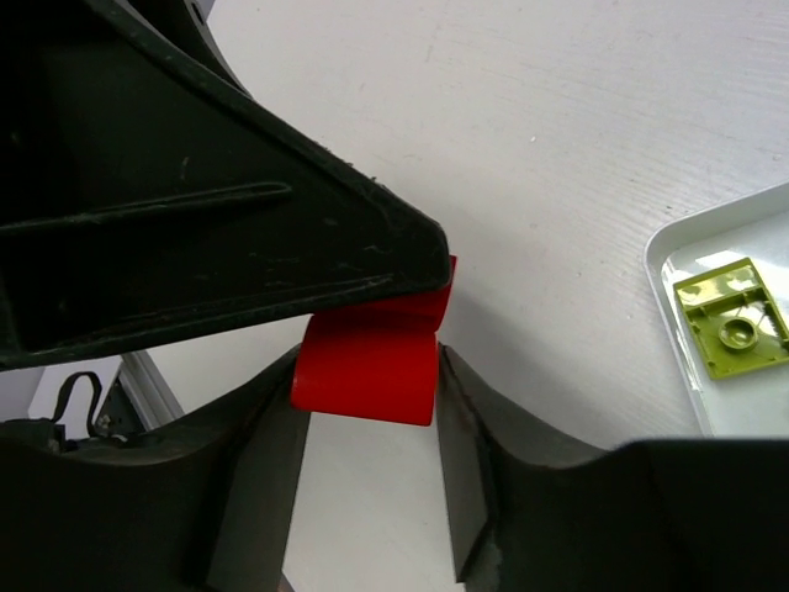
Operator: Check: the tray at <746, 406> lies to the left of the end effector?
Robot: no
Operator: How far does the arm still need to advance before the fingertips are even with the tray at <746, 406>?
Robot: 0.6in
